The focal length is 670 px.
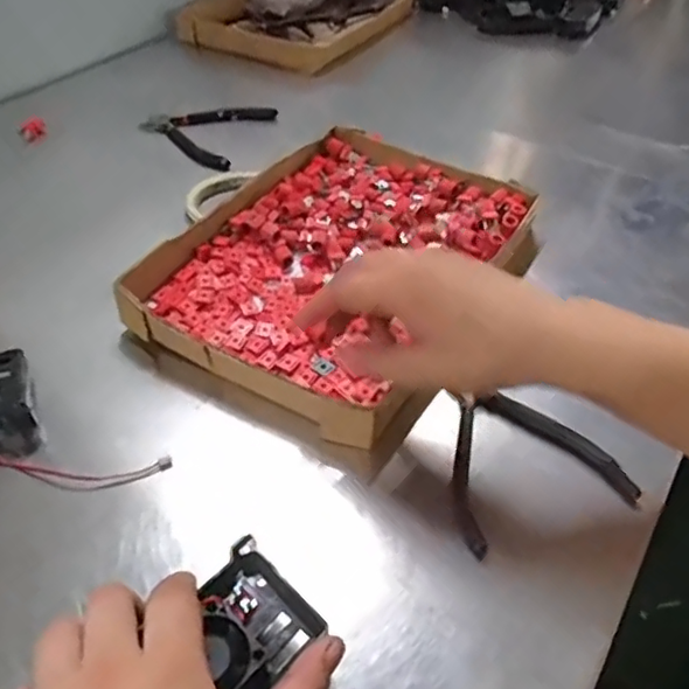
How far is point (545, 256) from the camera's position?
0.59 metres

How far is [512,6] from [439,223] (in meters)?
0.62

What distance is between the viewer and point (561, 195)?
2.118ft

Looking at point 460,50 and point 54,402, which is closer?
point 54,402

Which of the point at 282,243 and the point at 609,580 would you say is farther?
the point at 282,243

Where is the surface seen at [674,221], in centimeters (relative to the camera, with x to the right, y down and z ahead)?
(31.6, -11.8, 63.9)

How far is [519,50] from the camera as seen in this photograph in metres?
1.04

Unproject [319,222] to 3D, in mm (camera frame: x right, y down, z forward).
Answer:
(-22, -106, 580)

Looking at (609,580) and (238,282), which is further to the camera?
(238,282)

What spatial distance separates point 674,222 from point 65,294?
62.6 cm

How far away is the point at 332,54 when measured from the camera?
91.4cm

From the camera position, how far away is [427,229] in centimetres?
58.1

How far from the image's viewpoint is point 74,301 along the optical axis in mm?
725

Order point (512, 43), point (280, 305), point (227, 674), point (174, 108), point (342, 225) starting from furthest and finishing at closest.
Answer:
point (512, 43), point (174, 108), point (342, 225), point (280, 305), point (227, 674)

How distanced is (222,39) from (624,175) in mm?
568

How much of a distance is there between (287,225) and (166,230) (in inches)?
10.08

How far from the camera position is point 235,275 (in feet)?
1.79

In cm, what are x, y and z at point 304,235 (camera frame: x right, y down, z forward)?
(-3.5, -9.4, 57.8)

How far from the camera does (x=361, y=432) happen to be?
1.406 ft

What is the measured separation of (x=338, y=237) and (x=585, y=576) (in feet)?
1.08

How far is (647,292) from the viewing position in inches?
22.23

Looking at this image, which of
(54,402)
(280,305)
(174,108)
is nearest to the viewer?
(280,305)

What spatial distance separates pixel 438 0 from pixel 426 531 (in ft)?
3.00
